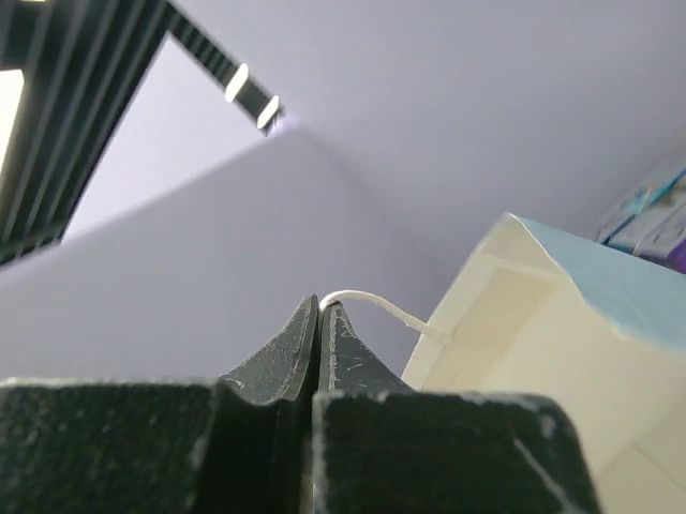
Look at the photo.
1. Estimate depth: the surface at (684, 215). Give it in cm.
44.3 cm
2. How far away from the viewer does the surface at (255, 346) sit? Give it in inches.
24.4 in
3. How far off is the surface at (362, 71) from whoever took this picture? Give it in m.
0.716 m
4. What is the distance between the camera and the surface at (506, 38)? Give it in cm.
59.0 cm
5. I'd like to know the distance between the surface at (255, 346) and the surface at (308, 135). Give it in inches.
17.5 in
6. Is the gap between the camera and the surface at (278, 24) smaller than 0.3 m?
No
